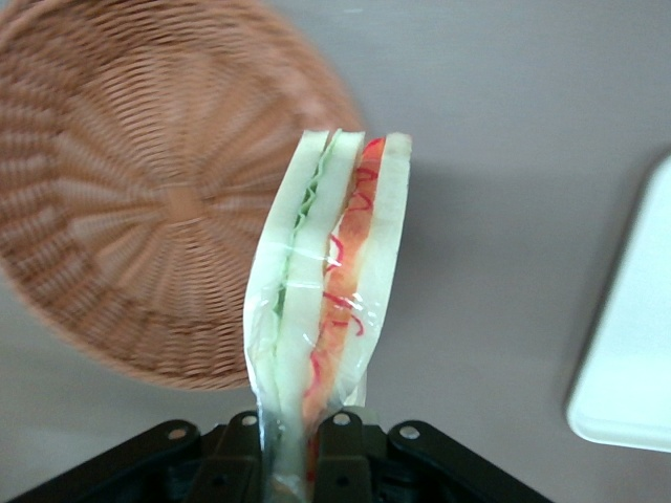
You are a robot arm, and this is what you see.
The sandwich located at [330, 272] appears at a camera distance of 128 mm.
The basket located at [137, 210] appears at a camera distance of 320 mm.
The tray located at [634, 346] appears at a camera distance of 341 mm.
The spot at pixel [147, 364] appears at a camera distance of 331 mm.
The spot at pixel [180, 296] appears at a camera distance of 344 mm.
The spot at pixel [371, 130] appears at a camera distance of 299 mm.
